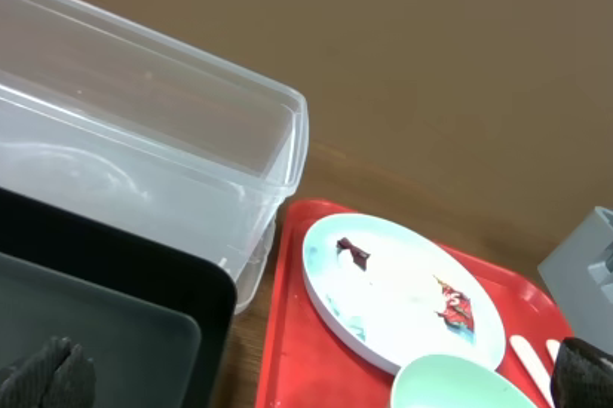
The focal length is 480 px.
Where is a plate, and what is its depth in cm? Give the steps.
Pixel: (402, 303)
Endpoints: (306, 239), (496, 366)
Size in the image = sqrt((496 - 306)^2 + (366 - 239)^2) = 229 px
Real size: about 17.9 cm
Depth = focal length * real size / size in the image = 480 * 17.9 / 229 = 37.5 cm
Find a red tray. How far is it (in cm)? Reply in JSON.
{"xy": [324, 390], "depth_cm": 30.4}
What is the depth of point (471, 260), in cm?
50.3
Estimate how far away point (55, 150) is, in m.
0.28
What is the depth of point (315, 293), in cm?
34.8
